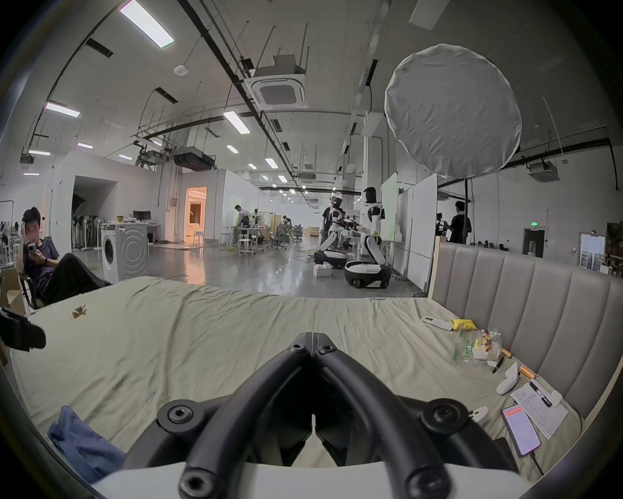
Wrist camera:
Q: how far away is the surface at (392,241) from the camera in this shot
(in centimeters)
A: 354.5 cm
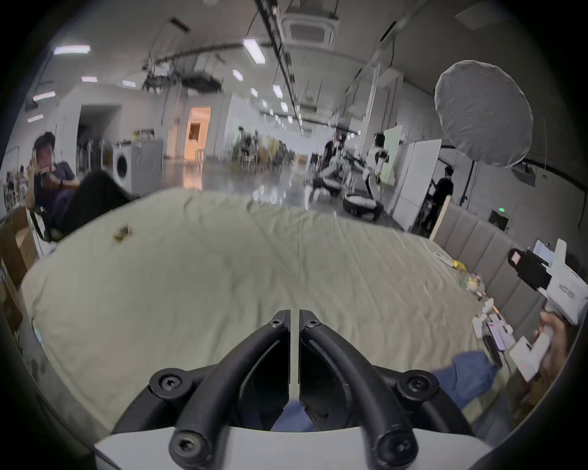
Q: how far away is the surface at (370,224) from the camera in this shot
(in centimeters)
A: 105.3 cm
